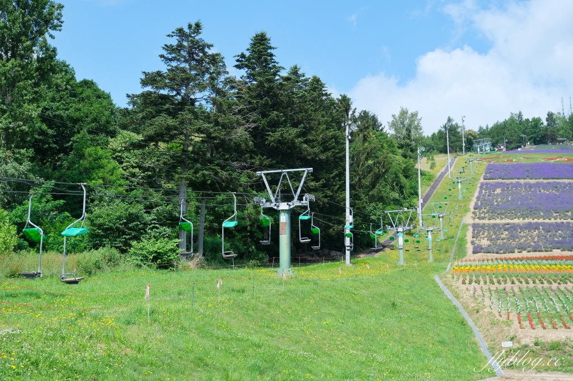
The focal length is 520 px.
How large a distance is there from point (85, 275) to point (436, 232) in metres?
55.2

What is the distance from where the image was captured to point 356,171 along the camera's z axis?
63.9 m

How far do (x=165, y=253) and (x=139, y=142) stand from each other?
10.4 m

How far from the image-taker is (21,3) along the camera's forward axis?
4003 centimetres

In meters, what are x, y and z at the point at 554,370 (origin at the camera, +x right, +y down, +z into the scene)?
(10.81, 7.27, 20.94)

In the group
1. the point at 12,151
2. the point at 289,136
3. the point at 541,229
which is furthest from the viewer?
the point at 541,229

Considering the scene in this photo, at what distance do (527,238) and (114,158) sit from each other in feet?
161

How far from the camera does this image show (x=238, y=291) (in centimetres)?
2258

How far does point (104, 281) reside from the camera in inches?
1010

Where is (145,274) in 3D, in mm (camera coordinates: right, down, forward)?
(-7913, 4716, 29109)

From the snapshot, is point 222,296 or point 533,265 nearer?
point 222,296

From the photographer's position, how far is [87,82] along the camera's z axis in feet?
219

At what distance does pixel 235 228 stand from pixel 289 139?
31.1 feet

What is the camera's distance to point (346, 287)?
27.5 m

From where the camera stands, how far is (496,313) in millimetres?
28688

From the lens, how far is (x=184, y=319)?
661 inches

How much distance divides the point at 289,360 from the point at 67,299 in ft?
29.5

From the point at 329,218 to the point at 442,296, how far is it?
22120mm

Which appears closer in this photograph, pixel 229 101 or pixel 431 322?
pixel 431 322

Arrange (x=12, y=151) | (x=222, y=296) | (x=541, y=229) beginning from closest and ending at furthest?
(x=222, y=296), (x=12, y=151), (x=541, y=229)

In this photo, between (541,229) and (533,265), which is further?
(541,229)

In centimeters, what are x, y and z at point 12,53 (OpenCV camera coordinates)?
(-2108, -1057, 4000)

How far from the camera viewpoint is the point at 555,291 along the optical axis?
115 feet
